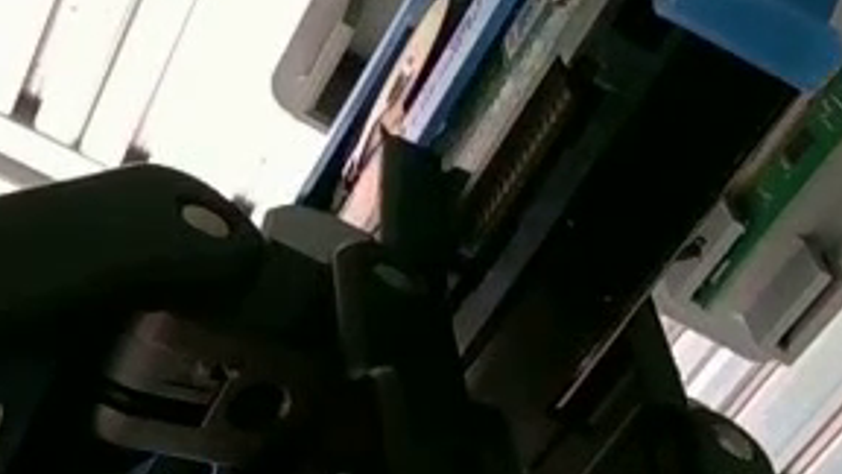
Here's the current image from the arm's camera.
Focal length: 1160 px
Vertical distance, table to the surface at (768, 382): 0.00 m
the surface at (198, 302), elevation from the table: 0.28 m
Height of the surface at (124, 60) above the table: 0.00 m
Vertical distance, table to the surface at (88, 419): 0.28 m
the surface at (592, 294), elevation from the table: 0.25 m
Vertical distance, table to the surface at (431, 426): 0.29 m
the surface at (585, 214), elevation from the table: 0.25 m
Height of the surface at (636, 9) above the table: 0.24 m
